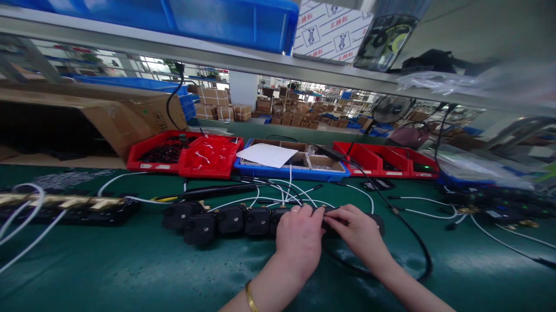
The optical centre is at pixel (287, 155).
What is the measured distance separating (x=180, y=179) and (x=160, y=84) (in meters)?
0.98

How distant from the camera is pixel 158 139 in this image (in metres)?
0.53

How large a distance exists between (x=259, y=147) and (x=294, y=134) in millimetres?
500

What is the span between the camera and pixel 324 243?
1.116 feet

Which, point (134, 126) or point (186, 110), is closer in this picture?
point (134, 126)

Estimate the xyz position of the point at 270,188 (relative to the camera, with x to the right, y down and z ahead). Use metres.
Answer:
(-0.060, 0.152, 0.472)

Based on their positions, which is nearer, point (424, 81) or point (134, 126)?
point (424, 81)

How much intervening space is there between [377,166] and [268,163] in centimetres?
48.9

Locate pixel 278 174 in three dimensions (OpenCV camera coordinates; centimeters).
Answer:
(-3.6, 9.6, 53.5)

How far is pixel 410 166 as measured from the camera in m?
0.64

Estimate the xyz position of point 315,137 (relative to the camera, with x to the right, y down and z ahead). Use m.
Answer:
(0.194, -0.170, 0.968)

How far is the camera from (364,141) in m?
1.54

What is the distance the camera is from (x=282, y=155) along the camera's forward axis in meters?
0.54

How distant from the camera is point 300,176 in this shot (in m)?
0.51

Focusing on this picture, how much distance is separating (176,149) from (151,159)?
84 mm

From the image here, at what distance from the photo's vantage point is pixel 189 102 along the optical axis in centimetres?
93.6

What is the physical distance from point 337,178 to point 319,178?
0.258 ft

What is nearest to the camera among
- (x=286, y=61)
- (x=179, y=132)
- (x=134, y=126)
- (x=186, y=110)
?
(x=286, y=61)

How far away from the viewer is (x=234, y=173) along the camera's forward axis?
513 millimetres

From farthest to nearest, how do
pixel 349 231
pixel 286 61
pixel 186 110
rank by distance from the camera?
pixel 186 110 > pixel 286 61 > pixel 349 231

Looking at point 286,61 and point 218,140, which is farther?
point 218,140

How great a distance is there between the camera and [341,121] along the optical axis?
3809 mm

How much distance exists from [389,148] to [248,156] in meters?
0.75
